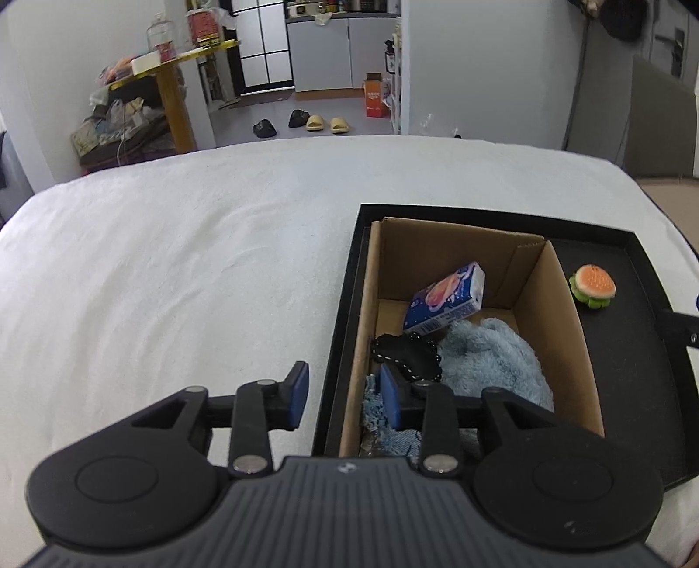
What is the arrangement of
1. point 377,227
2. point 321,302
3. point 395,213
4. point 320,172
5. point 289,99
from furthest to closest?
point 289,99, point 320,172, point 395,213, point 321,302, point 377,227

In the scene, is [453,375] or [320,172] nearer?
[453,375]

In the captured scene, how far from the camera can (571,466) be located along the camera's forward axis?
0.163ft

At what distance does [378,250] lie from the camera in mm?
242

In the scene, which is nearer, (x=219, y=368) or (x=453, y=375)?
(x=453, y=375)

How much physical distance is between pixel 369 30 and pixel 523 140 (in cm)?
142.8

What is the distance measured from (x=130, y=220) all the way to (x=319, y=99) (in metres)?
2.280

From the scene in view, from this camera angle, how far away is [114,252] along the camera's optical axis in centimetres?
42.3

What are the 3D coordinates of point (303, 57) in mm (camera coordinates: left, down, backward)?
(323, -1817, -2024)

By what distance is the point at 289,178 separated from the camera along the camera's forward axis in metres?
0.515

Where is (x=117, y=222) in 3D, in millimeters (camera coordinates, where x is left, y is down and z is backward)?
(420, -128, -484)

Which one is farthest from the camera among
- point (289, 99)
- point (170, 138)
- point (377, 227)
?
point (289, 99)

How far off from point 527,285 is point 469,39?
141.8 cm

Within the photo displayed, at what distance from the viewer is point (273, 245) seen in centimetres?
39.7

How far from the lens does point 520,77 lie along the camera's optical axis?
111.9 centimetres

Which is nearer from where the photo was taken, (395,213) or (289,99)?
(395,213)

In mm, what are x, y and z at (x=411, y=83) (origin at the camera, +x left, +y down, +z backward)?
(-302, -948, -1236)

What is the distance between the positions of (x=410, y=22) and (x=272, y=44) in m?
1.845

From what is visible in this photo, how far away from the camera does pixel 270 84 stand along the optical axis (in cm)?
254.9

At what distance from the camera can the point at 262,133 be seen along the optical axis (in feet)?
5.724

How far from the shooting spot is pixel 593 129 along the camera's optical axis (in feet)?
3.458

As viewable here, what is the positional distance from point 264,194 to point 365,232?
0.203m

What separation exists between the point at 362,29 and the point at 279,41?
2.834 feet
